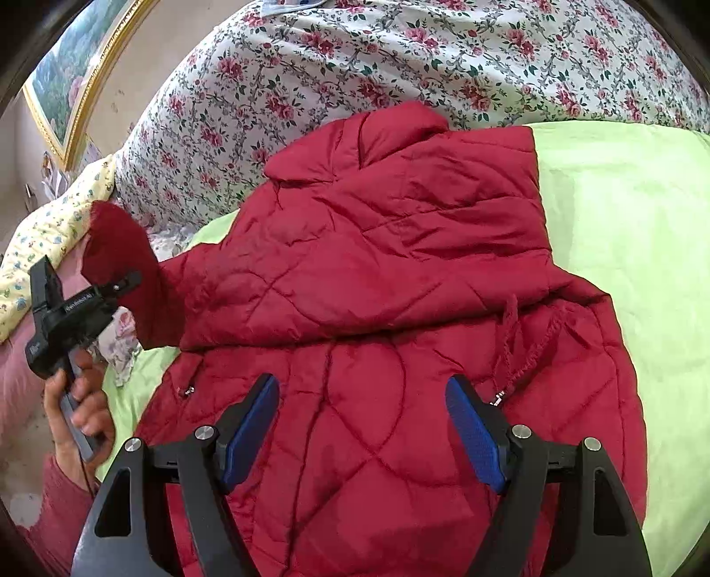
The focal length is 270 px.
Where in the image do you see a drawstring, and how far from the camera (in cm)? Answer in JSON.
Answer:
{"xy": [514, 351], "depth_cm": 13.9}

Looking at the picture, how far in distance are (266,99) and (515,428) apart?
45.6 cm

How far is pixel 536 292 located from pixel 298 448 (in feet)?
0.606

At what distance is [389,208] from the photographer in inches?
8.44

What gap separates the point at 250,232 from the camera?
293mm

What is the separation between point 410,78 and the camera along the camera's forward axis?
265mm

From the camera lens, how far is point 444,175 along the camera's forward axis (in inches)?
7.49

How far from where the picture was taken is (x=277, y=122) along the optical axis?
13.24 inches

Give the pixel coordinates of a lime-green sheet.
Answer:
(621, 231)

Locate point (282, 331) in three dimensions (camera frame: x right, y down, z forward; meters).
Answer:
(-0.065, 0.021, 0.221)

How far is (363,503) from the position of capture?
12.6 centimetres

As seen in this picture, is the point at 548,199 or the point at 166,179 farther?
the point at 166,179

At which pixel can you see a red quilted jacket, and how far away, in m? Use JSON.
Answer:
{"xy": [399, 275], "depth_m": 0.201}

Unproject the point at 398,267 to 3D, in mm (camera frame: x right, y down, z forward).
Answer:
(29, -29, 207)

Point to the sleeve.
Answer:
(124, 249)

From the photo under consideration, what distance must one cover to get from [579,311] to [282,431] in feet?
0.708

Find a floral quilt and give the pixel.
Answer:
(399, 67)

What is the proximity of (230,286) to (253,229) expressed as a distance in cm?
8.1

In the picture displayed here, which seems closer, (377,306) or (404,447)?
(404,447)

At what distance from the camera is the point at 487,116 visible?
28.1cm

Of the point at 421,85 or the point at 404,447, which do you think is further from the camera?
the point at 421,85

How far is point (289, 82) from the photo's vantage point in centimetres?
28.5

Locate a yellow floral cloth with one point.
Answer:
(53, 235)
